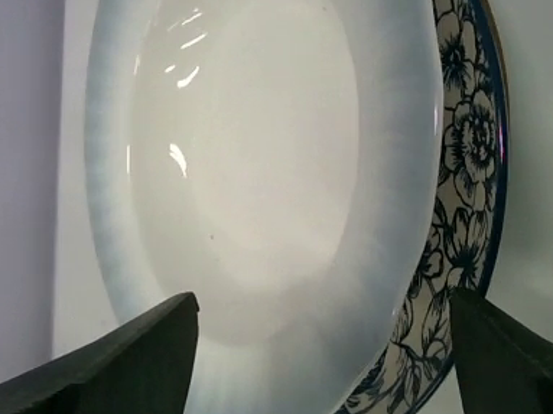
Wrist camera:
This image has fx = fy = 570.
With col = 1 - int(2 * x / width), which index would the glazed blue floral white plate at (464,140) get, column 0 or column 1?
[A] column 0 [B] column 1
A
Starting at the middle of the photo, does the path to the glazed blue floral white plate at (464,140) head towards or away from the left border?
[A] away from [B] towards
A
